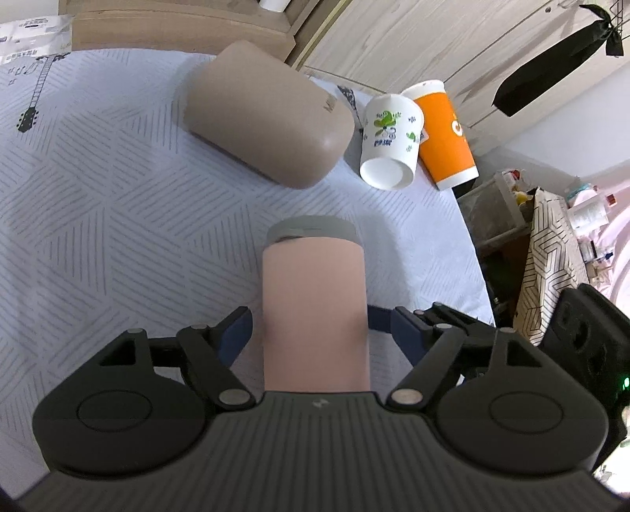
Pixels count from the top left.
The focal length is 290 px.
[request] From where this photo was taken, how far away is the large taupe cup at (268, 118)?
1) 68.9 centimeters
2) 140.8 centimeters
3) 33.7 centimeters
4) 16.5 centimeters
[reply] 4) 16.5 centimeters
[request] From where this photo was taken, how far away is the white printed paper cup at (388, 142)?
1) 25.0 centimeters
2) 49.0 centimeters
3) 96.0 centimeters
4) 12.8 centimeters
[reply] 1) 25.0 centimeters
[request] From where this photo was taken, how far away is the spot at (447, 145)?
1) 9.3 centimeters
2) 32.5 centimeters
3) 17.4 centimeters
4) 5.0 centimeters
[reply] 2) 32.5 centimeters
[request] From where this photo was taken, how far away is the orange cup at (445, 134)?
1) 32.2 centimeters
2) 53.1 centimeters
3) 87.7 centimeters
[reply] 1) 32.2 centimeters
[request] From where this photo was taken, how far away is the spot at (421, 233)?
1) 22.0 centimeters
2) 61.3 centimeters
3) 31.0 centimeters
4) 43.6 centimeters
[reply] 3) 31.0 centimeters
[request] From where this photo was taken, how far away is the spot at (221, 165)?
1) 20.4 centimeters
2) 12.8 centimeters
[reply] 1) 20.4 centimeters
